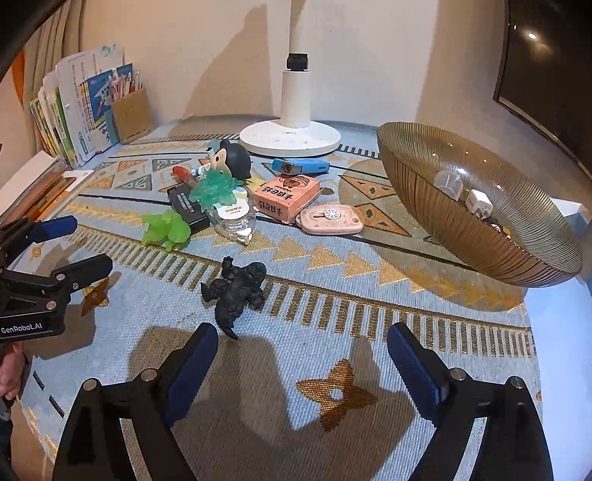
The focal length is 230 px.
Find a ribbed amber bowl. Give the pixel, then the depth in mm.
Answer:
[431, 205], 138 mm

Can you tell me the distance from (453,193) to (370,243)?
14.0cm

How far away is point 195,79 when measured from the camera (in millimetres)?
392

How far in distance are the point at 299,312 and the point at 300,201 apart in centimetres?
10.1

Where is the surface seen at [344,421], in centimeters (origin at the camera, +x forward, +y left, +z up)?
(9.5, -2.5, -9.4)

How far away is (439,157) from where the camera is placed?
0.851 feet

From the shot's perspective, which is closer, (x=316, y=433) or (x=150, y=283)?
(x=316, y=433)

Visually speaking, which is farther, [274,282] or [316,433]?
[274,282]

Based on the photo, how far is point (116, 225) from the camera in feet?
0.665

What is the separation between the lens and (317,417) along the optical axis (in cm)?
9.7

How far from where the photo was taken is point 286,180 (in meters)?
0.221

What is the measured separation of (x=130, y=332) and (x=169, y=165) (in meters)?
0.257

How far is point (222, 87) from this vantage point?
1.311ft

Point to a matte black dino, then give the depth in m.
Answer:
[237,292], 0.132 m

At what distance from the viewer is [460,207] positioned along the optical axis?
0.114m

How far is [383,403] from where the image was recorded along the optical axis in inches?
3.96

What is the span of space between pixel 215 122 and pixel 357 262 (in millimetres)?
437

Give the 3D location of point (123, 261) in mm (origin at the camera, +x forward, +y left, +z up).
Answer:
(167, 153, -15)

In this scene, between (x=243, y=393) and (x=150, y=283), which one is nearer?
(x=243, y=393)
